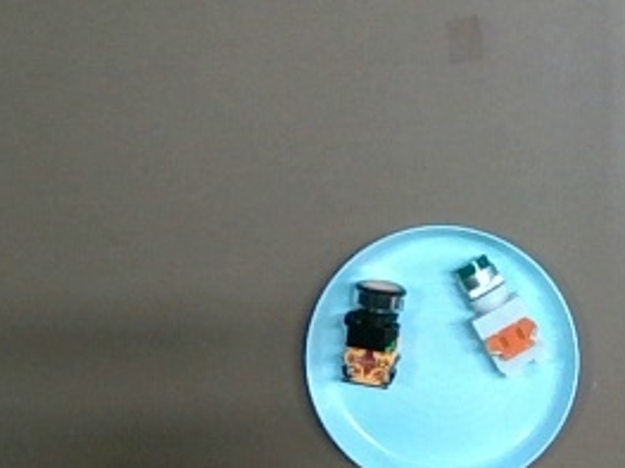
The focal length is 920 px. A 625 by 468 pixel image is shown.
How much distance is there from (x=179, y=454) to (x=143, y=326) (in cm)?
9.4

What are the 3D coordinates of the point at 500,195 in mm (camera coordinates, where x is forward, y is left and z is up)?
(614, -127, 26)

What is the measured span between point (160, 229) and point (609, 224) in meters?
0.308

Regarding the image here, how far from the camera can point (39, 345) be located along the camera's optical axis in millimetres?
687

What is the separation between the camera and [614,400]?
2.001ft

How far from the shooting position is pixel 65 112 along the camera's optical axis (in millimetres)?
669

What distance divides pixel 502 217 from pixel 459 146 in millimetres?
56

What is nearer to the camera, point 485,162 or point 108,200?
point 485,162

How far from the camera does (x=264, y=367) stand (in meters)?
0.657

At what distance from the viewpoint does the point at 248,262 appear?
0.652 metres

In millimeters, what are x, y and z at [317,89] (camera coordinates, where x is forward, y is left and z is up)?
(633, -5, 98)

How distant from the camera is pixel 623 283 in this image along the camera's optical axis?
60.2cm

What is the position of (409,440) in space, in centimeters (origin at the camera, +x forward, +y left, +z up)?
(63.9, -6.8, -14.4)

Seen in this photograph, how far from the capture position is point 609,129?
0.595 meters

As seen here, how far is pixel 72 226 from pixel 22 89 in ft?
0.328

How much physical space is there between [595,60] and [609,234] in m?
0.117

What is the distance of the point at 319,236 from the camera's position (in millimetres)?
641

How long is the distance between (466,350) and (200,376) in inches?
7.36

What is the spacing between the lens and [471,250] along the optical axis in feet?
2.023
